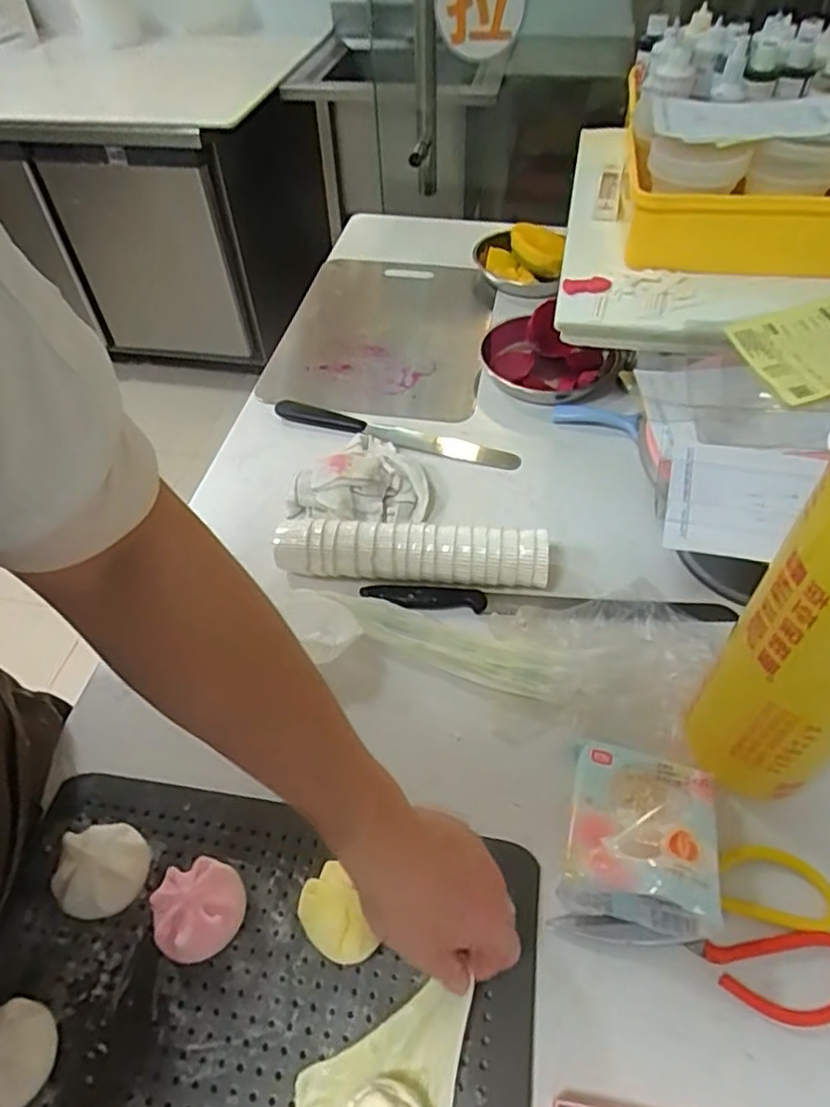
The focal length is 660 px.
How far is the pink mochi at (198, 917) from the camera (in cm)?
48.2
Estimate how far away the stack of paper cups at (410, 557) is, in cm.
69.1
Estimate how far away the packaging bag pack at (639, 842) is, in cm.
50.6
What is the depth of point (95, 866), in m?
0.474
